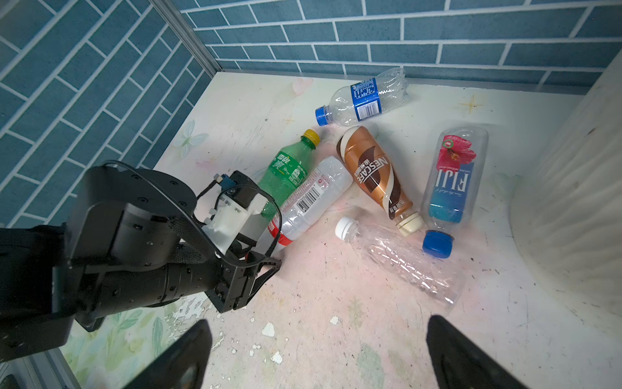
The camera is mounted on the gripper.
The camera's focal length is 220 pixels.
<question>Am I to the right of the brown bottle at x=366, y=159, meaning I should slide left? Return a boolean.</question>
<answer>false</answer>
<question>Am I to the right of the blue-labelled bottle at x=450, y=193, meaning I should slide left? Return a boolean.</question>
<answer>false</answer>
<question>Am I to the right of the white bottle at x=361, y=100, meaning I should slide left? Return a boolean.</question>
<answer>false</answer>
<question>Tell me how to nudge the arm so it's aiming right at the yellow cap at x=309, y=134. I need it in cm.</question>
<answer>left 0.7 centimetres, up 1.7 centimetres</answer>
